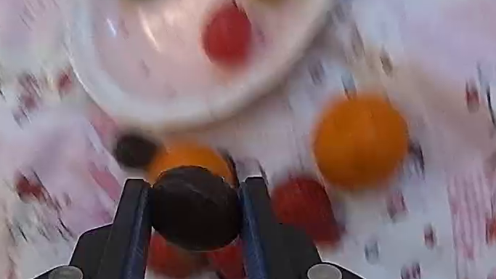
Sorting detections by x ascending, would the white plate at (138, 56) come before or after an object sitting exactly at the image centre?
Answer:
before
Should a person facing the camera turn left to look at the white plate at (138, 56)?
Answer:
no
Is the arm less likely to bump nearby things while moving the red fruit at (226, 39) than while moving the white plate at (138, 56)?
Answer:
yes
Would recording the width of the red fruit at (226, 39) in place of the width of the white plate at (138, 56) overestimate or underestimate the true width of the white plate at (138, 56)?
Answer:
underestimate
